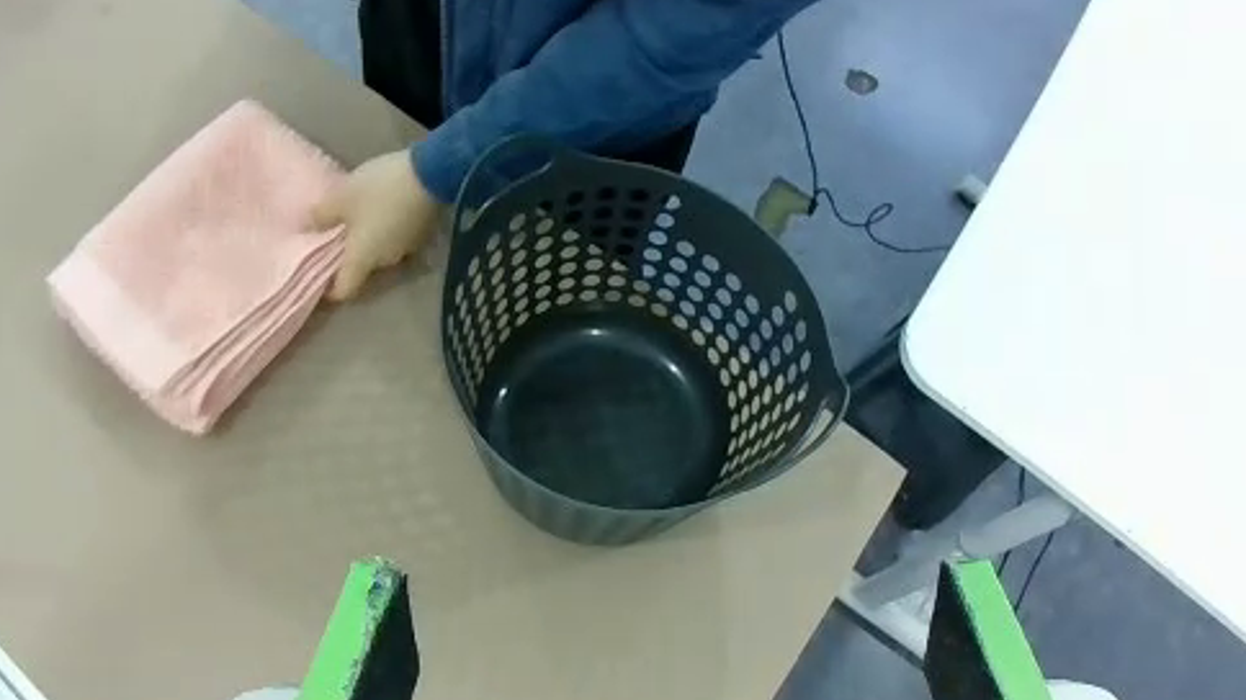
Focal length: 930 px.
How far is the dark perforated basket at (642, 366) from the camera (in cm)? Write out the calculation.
Real size ≈ 31.0 cm
Edge pixels: (537, 144), (707, 502)
Size in the image = sqrt((707 - 537)^2 + (502 - 144)^2) = 396 px
Depth = focal length * real size / size in the image = 930 * 31.0 / 396 = 72.8 cm
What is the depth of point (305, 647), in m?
0.646
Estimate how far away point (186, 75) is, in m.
0.836
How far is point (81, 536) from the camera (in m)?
0.644
